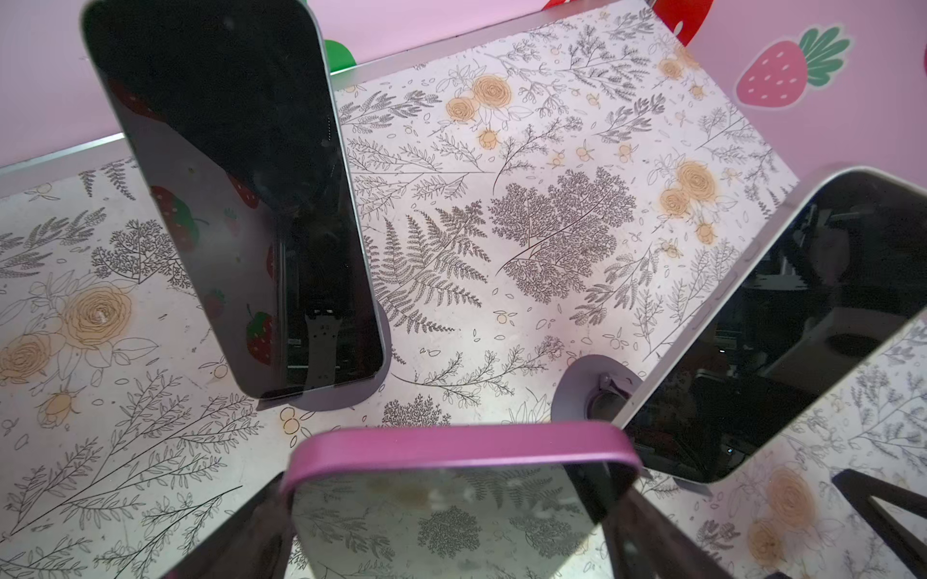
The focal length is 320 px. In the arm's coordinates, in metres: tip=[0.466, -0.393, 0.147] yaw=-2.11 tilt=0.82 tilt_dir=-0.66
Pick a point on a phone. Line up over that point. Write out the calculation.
Phone: at (214, 71)
Spot straight below the gripper: (421, 456)
Error right in the picture ≈ -0.080 m
Error up in the picture ≈ 0.122 m
Picture right, in the arm's axes = (cos(yaw), sin(yaw)) = (cos(-2.11), sin(-2.11)) = (-0.513, -0.858)
Picture up, in the arm's axes = (-sin(yaw), cos(yaw)) = (0.858, -0.513)
Move = error right × picture right + error up × picture up = -0.080 × (-0.513, -0.858) + 0.122 × (0.858, -0.513) = (0.146, 0.006) m
New position = tip + move = (0.466, -0.393) + (0.146, 0.006) = (0.612, -0.387) m
Distance to move = √(0.146² + 0.006²) = 0.146 m
Lined up to begin with (within 0.02 m)? 0.146 ≥ 0.02, so no
